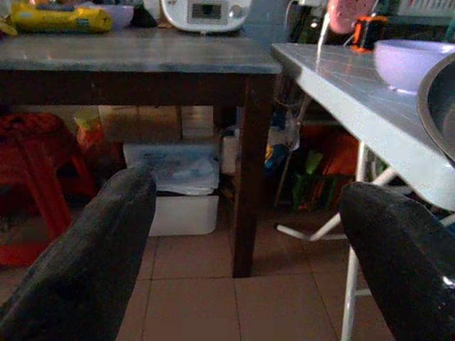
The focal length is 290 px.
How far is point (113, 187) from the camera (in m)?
0.08
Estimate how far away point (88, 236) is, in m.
0.06
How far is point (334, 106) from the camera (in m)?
0.47
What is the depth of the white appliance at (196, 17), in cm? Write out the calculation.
True size ≈ 23.8 cm
Opposite edges: (166, 17), (246, 17)
Apparent size = 246 − 166 = 80 px
Distance = focal length × true size ÷ apparent size = 290 × 23.8 ÷ 80 = 86.3 cm
